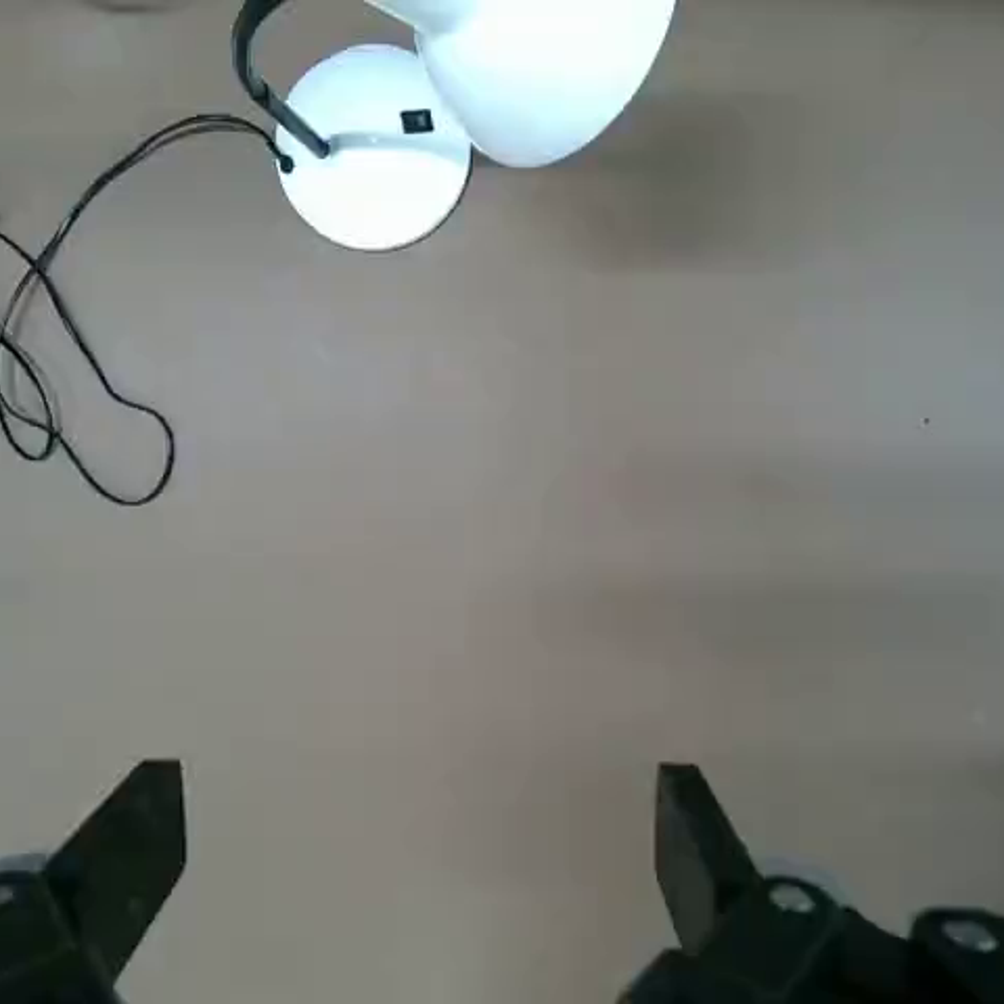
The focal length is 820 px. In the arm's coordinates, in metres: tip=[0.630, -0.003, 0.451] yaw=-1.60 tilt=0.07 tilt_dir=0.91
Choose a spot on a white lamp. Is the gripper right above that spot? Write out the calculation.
White lamp: pixel (509, 78)
Spot straight below the gripper: (501, 529)
Gap right in the picture ≈ 0.012 m
Gap up in the picture ≈ 0.199 m
Picture right, in the arm's axes = (cos(yaw), sin(yaw)) = (cos(-1.60), sin(-1.60)) = (-0.029, -1.000)
Picture up, in the arm's axes = (-sin(yaw), cos(yaw)) = (1.000, -0.029)
Move = gap right × picture right + gap up × picture up = 0.012 × (-0.029, -1.000) + 0.199 × (1.000, -0.029) = (0.199, -0.018) m
Target = tip + move = (0.630, -0.003) + (0.199, -0.018) = (0.829, -0.021) m
Length of the move = √(0.199² + (-0.018)²) = 0.200 m
Lined up (within 0.02 m)? 0.200 ≥ 0.02, so no
